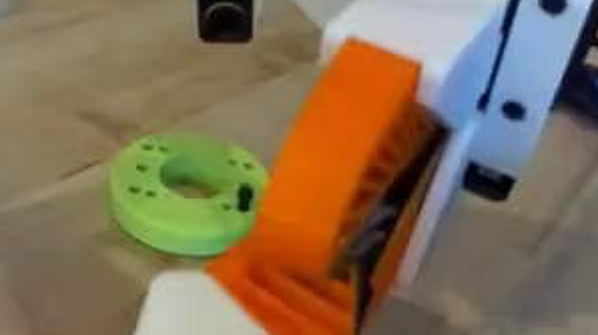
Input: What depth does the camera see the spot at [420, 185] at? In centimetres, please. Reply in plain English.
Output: 19.9 centimeters.
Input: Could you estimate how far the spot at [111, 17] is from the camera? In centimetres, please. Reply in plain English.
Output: I'd estimate 56.6 centimeters.
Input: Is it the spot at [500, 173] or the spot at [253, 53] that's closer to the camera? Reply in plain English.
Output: That's the spot at [500, 173].
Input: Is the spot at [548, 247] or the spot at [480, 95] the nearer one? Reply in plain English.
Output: It looks like the spot at [480, 95] is nearer.
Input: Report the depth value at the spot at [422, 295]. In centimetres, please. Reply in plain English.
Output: Roughly 39.7 centimeters from the viewpoint.
